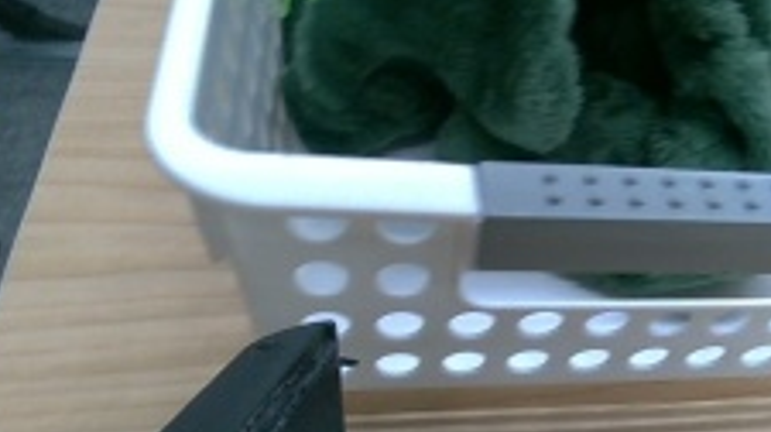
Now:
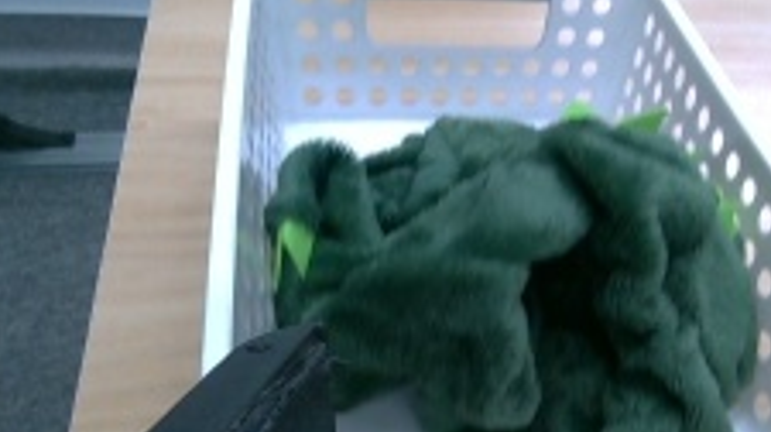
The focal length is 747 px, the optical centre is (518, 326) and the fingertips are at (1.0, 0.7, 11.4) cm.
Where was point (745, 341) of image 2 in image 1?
out of view
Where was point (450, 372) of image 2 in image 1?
[479, 45]
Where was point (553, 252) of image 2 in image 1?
out of view
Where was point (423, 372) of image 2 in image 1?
[446, 47]
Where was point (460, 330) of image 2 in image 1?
out of view
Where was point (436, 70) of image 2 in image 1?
out of view
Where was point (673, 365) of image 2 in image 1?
[737, 85]
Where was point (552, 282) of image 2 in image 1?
[601, 7]
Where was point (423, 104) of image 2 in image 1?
out of view
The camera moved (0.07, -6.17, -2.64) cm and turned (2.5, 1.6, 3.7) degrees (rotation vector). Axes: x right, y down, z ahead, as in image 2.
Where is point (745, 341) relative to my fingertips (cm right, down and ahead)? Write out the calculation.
Same point in image 1: out of view, so can't triangulate
Depth by eye: about 23.5 cm
Right of the camera = (x - centre x) * depth / focal length = (745 - 518) * 23.5 / 747 = 7.1 cm
Down from the camera = (y - centre y) * depth / focal length = (341 - 326) * 23.5 / 747 = 0.5 cm
Offset = (right, down, depth) - fingertips = (7.1, 0.5, 23.5) - (1.0, 0.7, 11.4) = (6.1, -0.2, 12.1) cm
Between the fingers? no
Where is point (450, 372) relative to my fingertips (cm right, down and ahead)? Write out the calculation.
Same point in image 1: (479, 45)
Lens distortion: small
With the camera's turn undone = (479, 45) rotated by (-2.5, -1.6, -3.7) degrees = (442, 85)
Disparity in y = 85 - 372 = -287 px
Pixels from centre = 85 - 326 = -241 px
Depth = (focal length * move down - pixels from centre * move ahead) / disparity = (747 * (-6.17) - (-241) * (-2.64)) / (-287) = (-4608.99 - 636.24) / (-287) = -5245.23 / (-287) = 18.3 cm
Right of the camera = (x - centre x) * depth / focal length = (450 - 518) * 18.3 / 747 = -1.7 cm
Down from the camera = (y - centre y) * depth / focal length = (372 - 326) * 18.3 / 747 = 1.1 cm
Offset = (right, down, depth) - fingertips = (-1.7, 1.1, 18.3) - (1.0, 0.7, 11.4) = (-2.7, 0.4, 6.9) cm
Between the fingers? no
